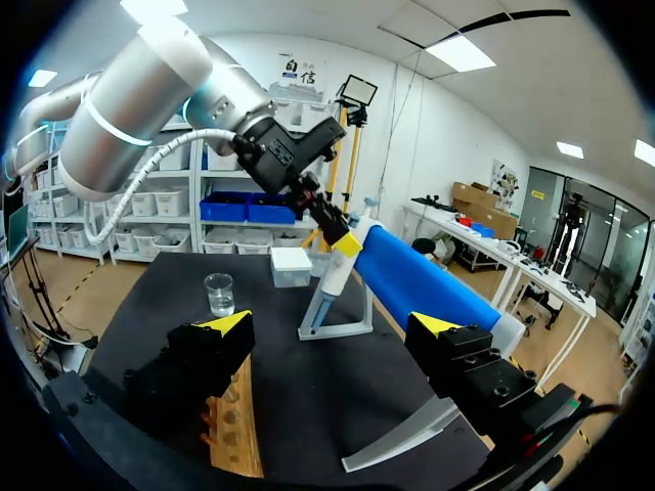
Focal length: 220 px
Query: How far off is the surface at column 280, row 59 from whoever took this picture?
Result: around 1.70 metres
Query: Along the viewing direction, how far away is the surface at column 390, row 119?
Result: around 2.32 metres
Query: I need the depth offset of the surface at column 179, row 258 relative to the surface at column 355, row 368, please.
Result: around 0.26 metres
Query: What is the depth value of the surface at column 483, row 169?
Result: around 3.04 metres
Query: Judging from the image, how far is the surface at column 355, row 368 from the surface at column 437, row 296?
Result: around 0.27 metres
